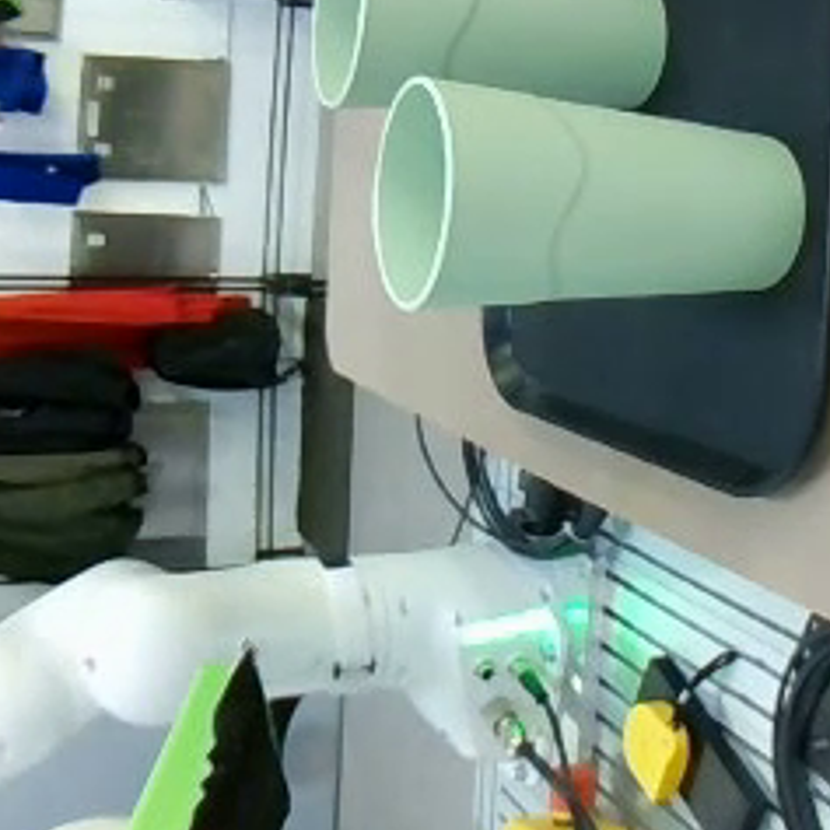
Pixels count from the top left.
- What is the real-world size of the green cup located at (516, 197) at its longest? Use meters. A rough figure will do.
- 0.17 m
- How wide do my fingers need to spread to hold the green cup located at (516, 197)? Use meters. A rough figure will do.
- 0.07 m
